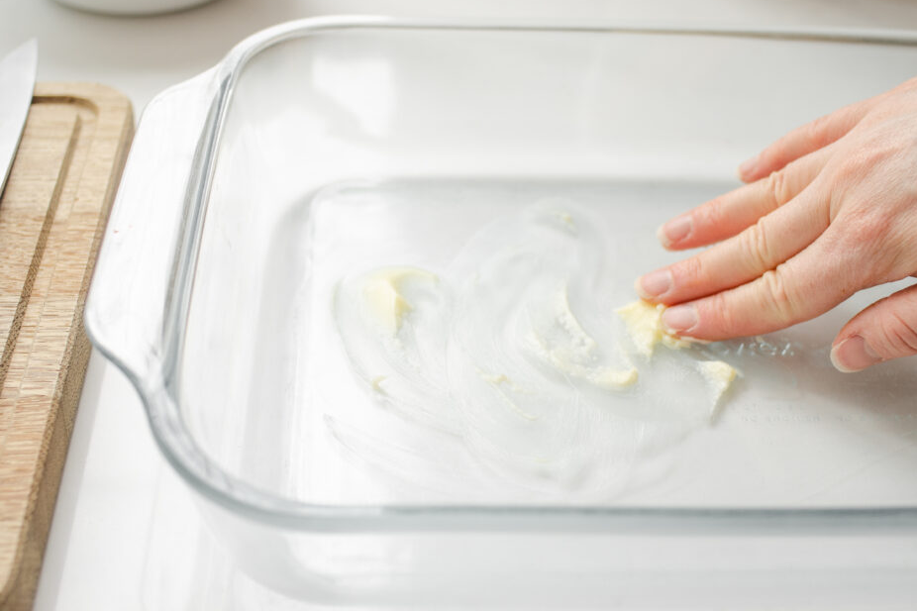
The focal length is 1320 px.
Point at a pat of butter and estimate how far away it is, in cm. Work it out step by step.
Location: (648, 327)
Edge pixels: (624, 306), (677, 349)
Apparent size = sqrt((677 - 624)^2 + (349 - 306)^2) = 68 px
Real size ≈ 2.4 cm
Distance from the camera = focal length * real size / apparent size = 1320 * 2.4 / 68 = 46.6 cm
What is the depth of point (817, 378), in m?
0.456
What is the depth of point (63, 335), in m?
0.426
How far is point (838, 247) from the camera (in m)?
0.418
